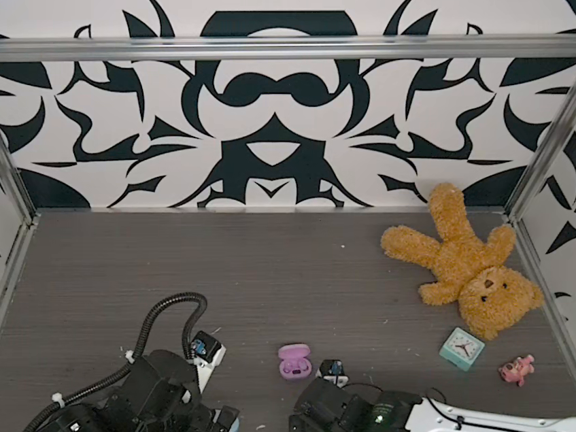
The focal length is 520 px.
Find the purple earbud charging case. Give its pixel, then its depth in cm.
(294, 357), 98.4 cm
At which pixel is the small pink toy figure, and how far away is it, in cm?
(515, 370), 94.8 cm
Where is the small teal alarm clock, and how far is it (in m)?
(462, 348), 0.986 m
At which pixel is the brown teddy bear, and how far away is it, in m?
(494, 296), 0.983 m
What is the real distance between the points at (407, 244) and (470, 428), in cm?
60.1
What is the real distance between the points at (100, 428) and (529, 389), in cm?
81.5
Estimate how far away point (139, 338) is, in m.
0.555
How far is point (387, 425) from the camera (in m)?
0.598
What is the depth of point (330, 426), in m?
0.664
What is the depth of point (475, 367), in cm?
97.0
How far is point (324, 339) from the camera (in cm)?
101.7
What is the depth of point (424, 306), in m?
1.068
